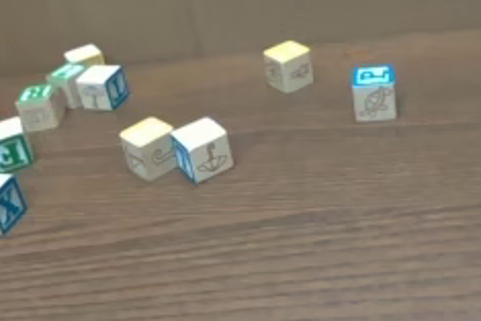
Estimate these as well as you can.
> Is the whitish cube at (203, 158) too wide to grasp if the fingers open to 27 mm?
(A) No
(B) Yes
B
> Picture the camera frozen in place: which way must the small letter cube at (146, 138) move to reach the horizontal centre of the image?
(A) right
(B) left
A
